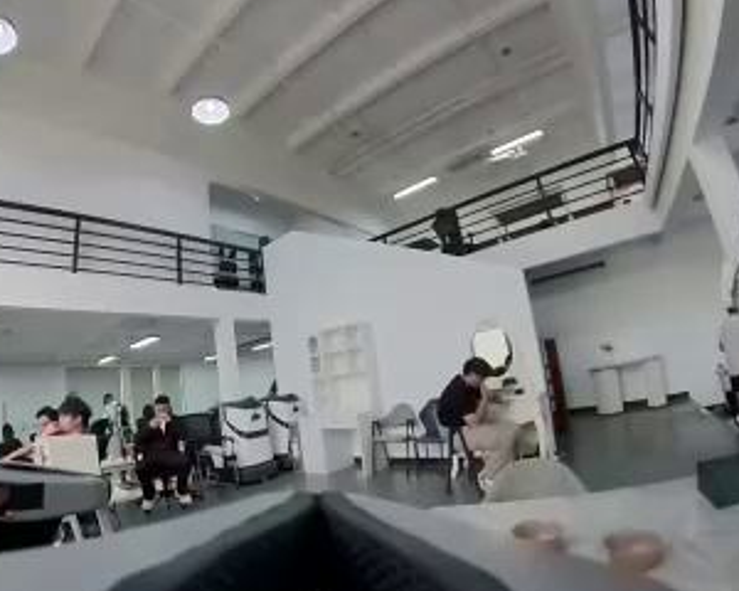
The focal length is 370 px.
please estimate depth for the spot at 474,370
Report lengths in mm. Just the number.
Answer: 3390
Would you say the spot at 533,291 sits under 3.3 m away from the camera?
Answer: nope
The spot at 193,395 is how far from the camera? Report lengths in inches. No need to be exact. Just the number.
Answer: 278
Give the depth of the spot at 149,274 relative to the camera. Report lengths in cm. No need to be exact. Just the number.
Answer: 489
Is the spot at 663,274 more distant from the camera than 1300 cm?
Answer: nope
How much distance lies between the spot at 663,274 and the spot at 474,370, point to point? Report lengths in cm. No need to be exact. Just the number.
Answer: 431
